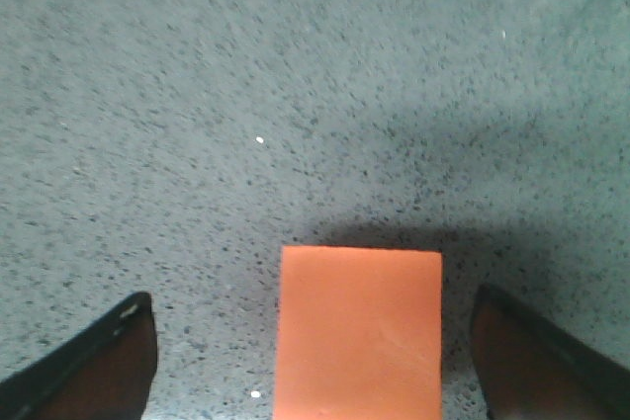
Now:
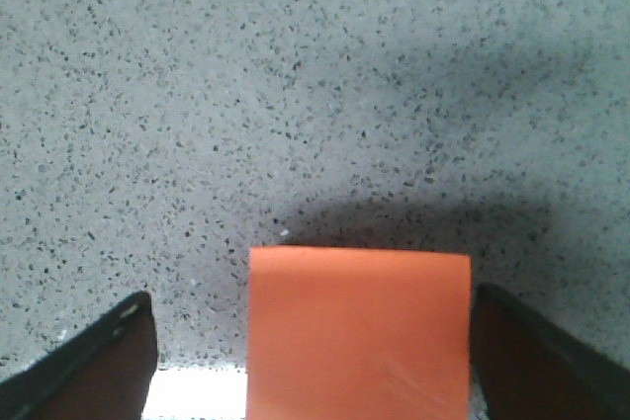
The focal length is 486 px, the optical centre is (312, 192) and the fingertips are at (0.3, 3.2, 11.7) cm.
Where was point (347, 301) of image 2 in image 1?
[352, 284]
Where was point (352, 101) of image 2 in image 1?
[356, 147]
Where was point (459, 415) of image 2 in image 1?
[434, 367]
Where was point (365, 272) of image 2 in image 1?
[366, 264]
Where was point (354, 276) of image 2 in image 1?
[358, 267]
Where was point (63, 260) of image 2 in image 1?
[125, 269]
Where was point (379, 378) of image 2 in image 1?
[375, 341]
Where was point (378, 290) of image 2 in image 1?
[375, 276]
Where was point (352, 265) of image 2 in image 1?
[357, 259]
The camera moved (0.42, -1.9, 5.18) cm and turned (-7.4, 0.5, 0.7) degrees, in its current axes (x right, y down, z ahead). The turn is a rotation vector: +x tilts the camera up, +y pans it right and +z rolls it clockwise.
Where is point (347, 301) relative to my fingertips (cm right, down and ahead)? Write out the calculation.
In image 1: (352, 284)
Lens distortion: small
Without the rotation = (352, 284) rotated by (7.4, -0.5, -0.7) degrees = (348, 220)
Parallax in y = 220 - 301 = -81 px
Pixels from centre = 220 - 192 = 28 px
Depth = (focal length * move down - pixels from centre * move ahead) / parallax = (486 * (-1.9) - 28 * 5.18) / (-81) = (-923.4 - 145.04) / (-81) = -1068.44 / (-81) = 13.2 cm
Right of the camera = (x - centre x) * depth / focal length = (347 - 312) * 13.2 / 486 = 1.0 cm
Down from the camera = (y - centre y) * depth / focal length = (301 - 192) * 13.2 / 486 = 3.0 cm
From the fingertips = (right, down, depth) - fingertips = (1.0, 3.0, 13.2) - (0.3, 3.2, 11.7) = (0.7, -0.2, 1.5) cm
Between the fingers? no
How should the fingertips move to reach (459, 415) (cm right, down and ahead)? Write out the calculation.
In image 1: (434, 367)
Lens distortion: small
Without the rotation = (434, 367) rotated by (7.4, -0.5, -0.7) degrees = (427, 297)
Parallax in y = 297 - 415 = -118 px
Pixels from centre = 297 - 192 = 105 px
Depth = (focal length * move down - pixels from centre * move ahead) / parallax = (486 * (-1.9) - 105 * 5.18) / (-118) = (-923.4 - 543.9) / (-118) = -1467.3 / (-118) = 12.4 cm
Right of the camera = (x - centre x) * depth / focal length = (459 - 312) * 12.4 / 486 = 3.8 cm
Down from the camera = (y - centre y) * depth / focal length = (415 - 192) * 12.4 / 486 = 5.7 cm
From the fingertips = (right, down, depth) - fingertips = (3.8, 5.7, 12.4) - (0.3, 3.2, 11.7) = (3.5, 2.5, 0.7) cm
Between the fingers? no
